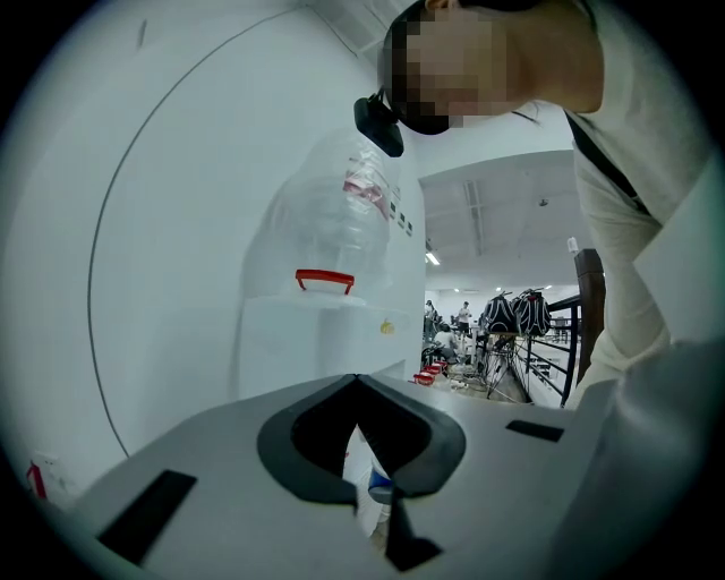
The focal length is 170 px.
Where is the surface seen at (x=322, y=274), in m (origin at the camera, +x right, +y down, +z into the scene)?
(-0.078, -0.030, 0.326)

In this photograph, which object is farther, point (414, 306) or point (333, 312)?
point (414, 306)

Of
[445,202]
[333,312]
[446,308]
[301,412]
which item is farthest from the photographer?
[446,308]

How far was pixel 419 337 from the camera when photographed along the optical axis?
4.532 ft

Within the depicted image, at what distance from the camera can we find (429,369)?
117.3cm

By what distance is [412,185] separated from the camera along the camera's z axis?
125.8 cm

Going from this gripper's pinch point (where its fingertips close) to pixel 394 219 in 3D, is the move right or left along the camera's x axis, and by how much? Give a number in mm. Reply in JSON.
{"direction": "right", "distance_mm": 187}

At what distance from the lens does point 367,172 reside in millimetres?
329

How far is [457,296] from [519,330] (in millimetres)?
3955

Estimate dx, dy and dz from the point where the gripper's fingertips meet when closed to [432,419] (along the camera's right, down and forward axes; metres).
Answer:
(0.020, -0.002, -0.055)

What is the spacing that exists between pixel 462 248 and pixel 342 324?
5844 millimetres

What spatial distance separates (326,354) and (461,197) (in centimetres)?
442.1

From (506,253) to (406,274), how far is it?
18.532 feet

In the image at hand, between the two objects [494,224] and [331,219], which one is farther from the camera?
[494,224]

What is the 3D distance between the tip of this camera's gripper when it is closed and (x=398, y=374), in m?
0.306

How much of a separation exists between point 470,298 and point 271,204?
6105 millimetres

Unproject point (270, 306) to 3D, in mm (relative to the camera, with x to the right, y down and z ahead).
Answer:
(-160, 29, 275)

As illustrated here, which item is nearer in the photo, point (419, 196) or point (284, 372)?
point (284, 372)

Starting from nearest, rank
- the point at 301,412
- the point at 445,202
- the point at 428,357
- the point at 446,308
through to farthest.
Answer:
the point at 301,412 < the point at 428,357 < the point at 445,202 < the point at 446,308

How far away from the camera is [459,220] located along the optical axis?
3.933m

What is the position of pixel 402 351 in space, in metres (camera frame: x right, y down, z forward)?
(0.093, 0.143, 0.374)

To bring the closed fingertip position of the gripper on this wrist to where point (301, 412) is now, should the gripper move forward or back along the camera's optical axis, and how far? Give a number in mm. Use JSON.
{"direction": "back", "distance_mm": 50}

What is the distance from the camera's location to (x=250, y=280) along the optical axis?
371mm

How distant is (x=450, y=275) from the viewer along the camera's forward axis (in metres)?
5.533

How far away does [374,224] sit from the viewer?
0.367m

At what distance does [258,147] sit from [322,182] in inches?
10.34

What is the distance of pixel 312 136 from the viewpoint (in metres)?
0.474
